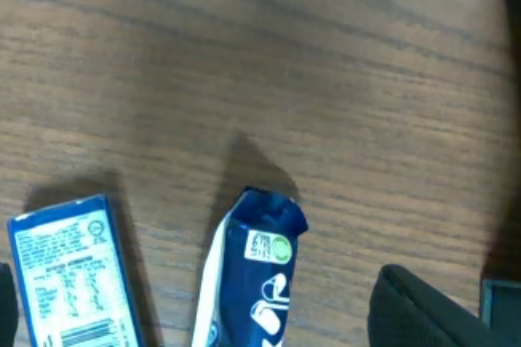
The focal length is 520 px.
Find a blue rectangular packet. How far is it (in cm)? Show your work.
Pixel: (254, 248)
Edges: (201, 287), (289, 305)
Apparent span = √((289 − 201)² + (305 − 287)²) = 90 px
Physical span ≈ 3.5 cm
Distance from the camera = focal length × physical span / apparent span = 520 × 3.5 / 90 = 20.2 cm
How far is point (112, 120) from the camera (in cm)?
22.5
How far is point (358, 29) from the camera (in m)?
0.24
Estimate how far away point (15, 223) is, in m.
0.19
